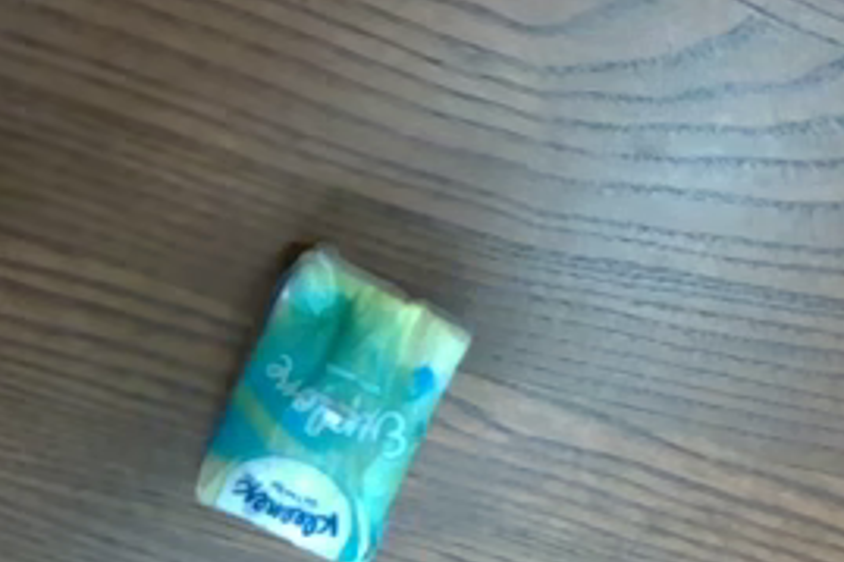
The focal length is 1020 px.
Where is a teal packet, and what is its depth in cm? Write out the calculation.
Location: (356, 356)
Opposite edges: (276, 533), (388, 287)
Size in the image = √((388 - 276)² + (533 - 287)²) = 270 px
True size ≈ 7.3 cm
Distance from the camera = focal length · true size / size in the image = 1020 · 7.3 / 270 = 27.6 cm
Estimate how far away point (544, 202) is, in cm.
29.0
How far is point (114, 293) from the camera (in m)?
0.282
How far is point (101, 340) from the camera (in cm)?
28.5
